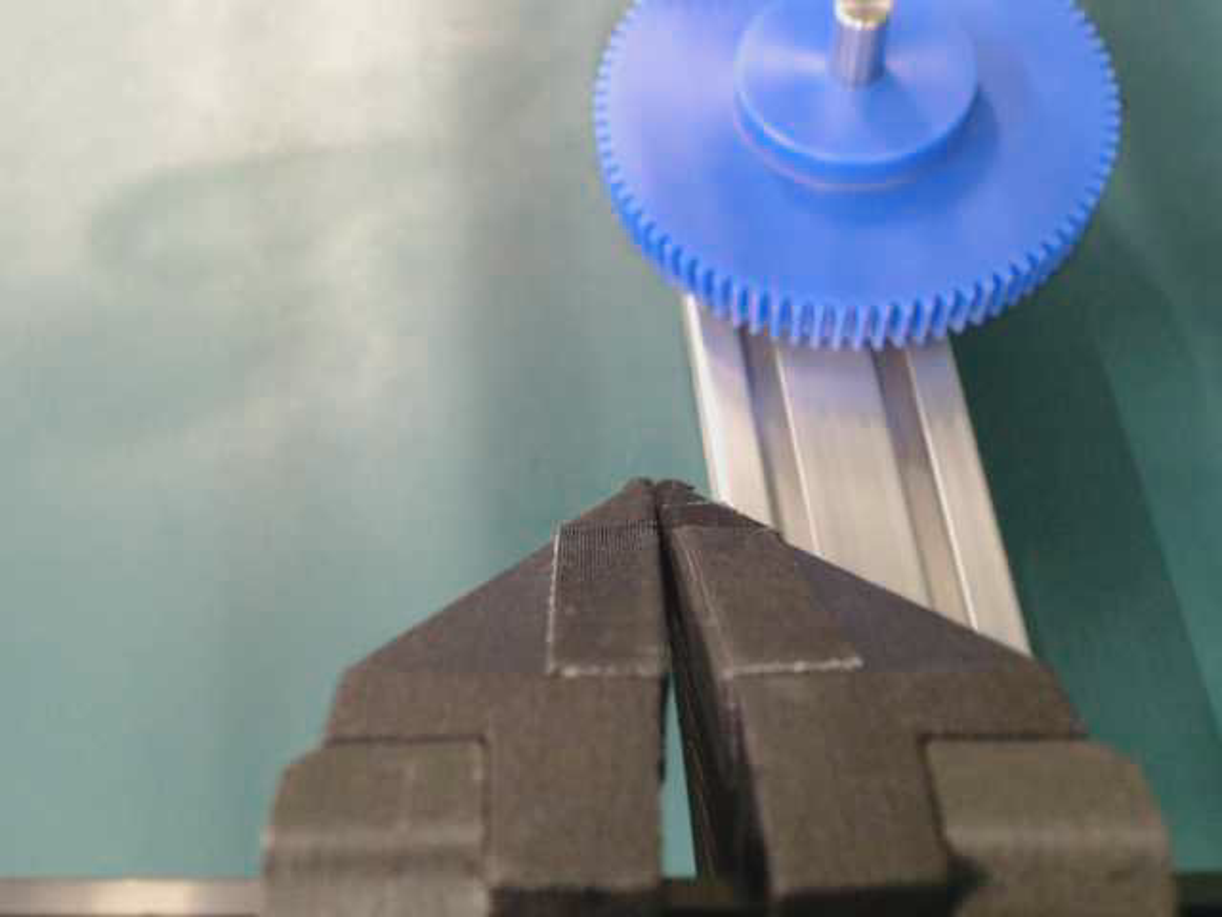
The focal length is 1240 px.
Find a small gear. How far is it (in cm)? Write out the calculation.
Position in the image: (884, 209)
Edges: (602, 173), (1110, 173)
Apparent size = 1110 − 602 = 508 px
Real size ≈ 11.0 cm
Distance = focal length × real size ÷ apparent size = 1240 × 11.0 ÷ 508 = 26.9 cm
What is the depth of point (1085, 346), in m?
0.308
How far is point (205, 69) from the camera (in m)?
0.369
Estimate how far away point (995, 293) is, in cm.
26.0
